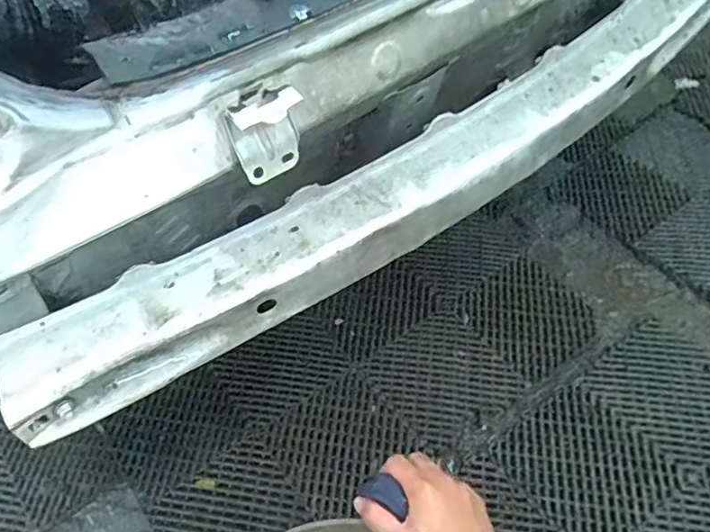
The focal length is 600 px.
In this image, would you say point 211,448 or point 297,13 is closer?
point 297,13

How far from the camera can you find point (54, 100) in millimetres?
374

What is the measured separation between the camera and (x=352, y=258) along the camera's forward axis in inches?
23.31

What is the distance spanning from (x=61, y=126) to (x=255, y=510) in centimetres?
65.0

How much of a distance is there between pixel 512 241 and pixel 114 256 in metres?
0.76

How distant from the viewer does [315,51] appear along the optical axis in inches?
18.57

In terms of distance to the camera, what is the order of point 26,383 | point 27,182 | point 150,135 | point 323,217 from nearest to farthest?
point 27,182 → point 150,135 → point 26,383 → point 323,217

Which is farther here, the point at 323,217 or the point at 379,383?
the point at 379,383

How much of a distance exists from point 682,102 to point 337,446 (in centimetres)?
107.2

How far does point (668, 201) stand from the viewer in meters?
1.19

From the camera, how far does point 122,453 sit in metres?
0.90

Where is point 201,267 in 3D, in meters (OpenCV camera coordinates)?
(-0.149, 0.002, 0.561)

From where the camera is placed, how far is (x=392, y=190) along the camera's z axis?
0.62 meters

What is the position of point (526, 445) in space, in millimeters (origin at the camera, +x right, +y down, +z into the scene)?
(249, 265, 906)

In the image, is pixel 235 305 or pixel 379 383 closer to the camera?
pixel 235 305

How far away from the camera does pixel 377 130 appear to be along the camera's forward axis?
724 millimetres

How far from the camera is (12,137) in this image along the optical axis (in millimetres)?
359

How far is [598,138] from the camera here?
4.216 ft

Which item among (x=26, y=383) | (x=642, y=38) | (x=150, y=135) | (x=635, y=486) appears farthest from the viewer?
(x=635, y=486)

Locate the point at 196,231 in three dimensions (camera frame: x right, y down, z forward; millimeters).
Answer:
(-188, -40, 686)

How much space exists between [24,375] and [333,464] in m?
0.52

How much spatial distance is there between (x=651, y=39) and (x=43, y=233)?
0.72m

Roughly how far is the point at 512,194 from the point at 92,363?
0.90 meters
